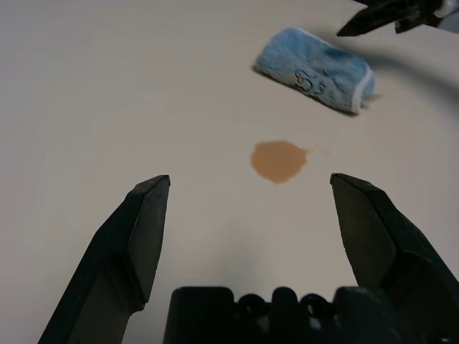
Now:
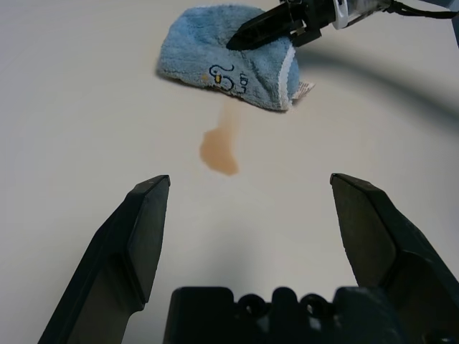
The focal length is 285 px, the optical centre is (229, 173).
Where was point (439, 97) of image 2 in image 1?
out of view
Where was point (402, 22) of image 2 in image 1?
out of view
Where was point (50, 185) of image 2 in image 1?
[118, 193]
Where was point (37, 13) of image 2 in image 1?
[120, 40]
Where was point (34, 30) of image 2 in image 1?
[116, 54]
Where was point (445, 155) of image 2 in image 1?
out of view
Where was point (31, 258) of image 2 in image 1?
hidden
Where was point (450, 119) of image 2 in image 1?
out of view
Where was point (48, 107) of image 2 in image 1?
[122, 122]
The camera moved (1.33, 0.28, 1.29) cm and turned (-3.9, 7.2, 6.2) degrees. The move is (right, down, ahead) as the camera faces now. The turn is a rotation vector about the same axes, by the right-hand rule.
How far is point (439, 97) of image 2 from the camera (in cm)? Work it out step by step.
Same point in image 1: out of view, so can't triangulate
Depth by eye ≈ 38.5 cm
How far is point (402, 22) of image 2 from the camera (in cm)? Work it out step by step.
Same point in image 1: out of view, so can't triangulate
Depth by eye ≈ 52.6 cm
